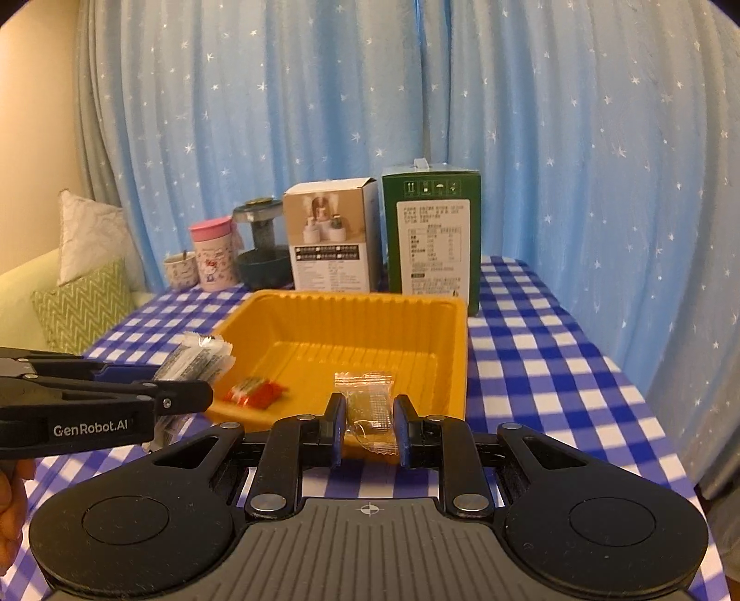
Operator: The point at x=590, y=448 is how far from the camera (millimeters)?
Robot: Roughly 256 mm
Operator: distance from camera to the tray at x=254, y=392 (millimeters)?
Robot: Roughly 318 mm
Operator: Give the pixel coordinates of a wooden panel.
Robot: No wooden panel visible
